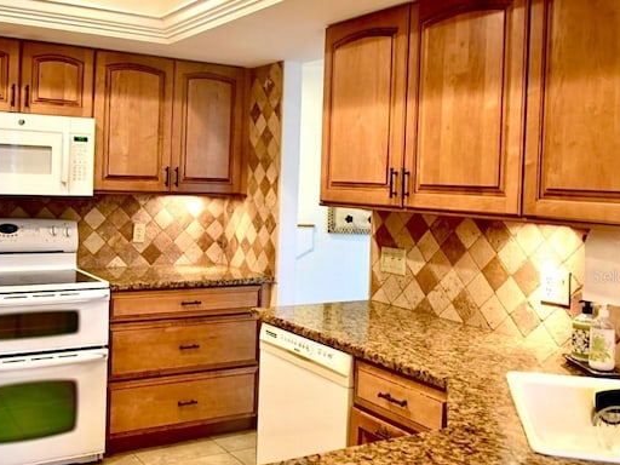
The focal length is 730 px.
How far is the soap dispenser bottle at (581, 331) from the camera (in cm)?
217.0
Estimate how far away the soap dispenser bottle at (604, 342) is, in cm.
205.7
